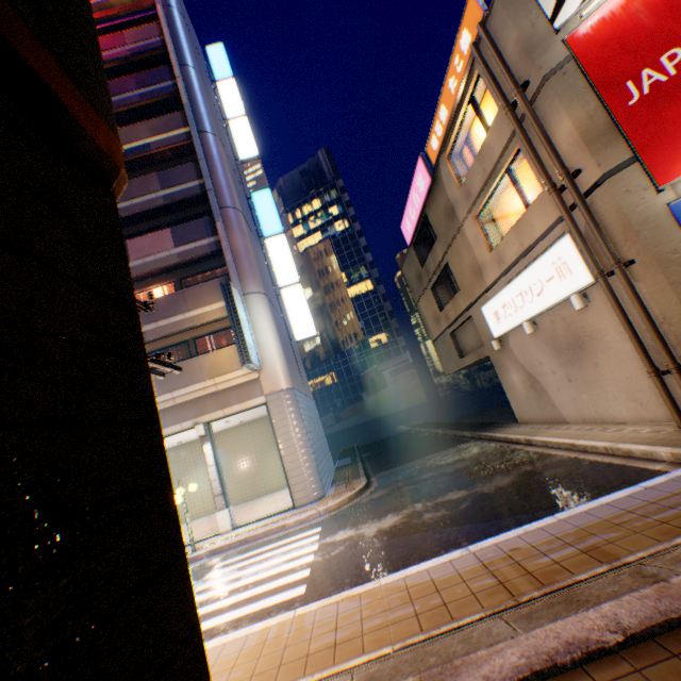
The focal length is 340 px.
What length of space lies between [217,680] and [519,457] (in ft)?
30.8

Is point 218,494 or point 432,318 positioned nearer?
point 218,494

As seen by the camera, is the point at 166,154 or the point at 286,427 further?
the point at 166,154

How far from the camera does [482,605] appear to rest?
388 centimetres

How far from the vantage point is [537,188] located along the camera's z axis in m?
10.6

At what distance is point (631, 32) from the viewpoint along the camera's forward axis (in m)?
7.26

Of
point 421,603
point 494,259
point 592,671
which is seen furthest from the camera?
point 494,259

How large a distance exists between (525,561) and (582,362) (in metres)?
7.90

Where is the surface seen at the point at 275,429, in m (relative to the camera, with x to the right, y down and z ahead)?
(-2.61, 3.54, 13.57)

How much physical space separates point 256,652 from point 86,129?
5958 millimetres

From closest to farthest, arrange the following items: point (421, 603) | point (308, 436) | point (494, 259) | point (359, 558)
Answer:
point (421, 603)
point (359, 558)
point (494, 259)
point (308, 436)

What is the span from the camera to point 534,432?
12.1 m

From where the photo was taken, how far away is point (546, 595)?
367 centimetres

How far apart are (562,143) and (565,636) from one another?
10048 millimetres

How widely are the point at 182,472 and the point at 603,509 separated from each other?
21.1m

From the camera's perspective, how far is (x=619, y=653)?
2547mm

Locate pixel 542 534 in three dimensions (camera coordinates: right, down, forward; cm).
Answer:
(296, 285, 500)

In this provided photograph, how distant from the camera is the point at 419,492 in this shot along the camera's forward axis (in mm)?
10281

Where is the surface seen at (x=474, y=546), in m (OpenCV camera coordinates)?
(2.09, 3.23, 5.34)

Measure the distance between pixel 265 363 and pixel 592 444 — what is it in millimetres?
11123

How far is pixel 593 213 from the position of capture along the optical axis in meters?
8.30

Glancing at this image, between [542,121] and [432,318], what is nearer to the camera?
[542,121]

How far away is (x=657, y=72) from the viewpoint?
7.03 meters
